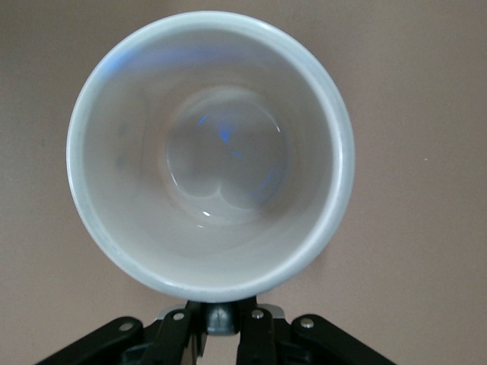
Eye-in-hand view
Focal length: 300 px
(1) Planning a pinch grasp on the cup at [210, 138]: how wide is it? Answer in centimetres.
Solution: 9.3
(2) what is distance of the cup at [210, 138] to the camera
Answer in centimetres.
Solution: 17.9
